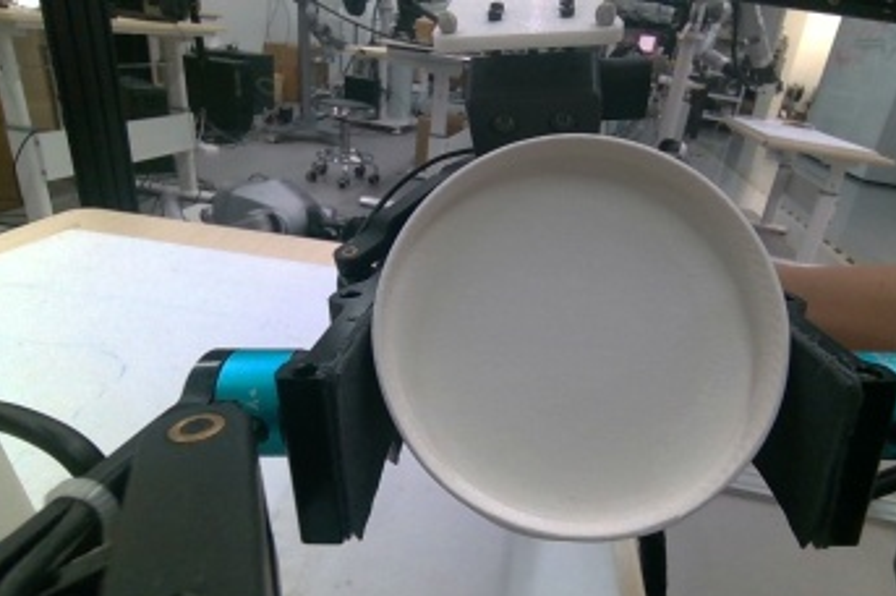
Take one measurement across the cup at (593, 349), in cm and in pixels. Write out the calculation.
Actual span ≈ 5.2 cm
Edge pixels: (436, 192), (726, 482)
Span in the image = √((726 - 436)² + (482 - 192)²) = 410 px
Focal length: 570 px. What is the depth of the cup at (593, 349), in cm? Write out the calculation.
Distance from the camera = focal length · actual span / span in the image = 570 · 5.2 / 410 = 7.2 cm
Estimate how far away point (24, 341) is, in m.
0.366
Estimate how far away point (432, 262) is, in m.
0.076
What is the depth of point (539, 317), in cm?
7.7
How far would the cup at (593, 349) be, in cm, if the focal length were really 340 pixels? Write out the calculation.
Distance from the camera = focal length · actual span / span in the image = 340 · 5.2 / 410 = 4.3 cm
